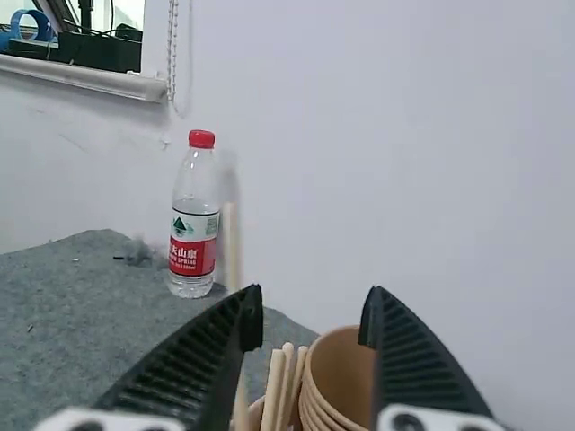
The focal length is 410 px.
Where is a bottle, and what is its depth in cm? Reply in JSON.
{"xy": [193, 220], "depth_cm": 54.8}
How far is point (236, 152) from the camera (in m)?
0.584
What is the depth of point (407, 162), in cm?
45.8
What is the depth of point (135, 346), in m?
0.465
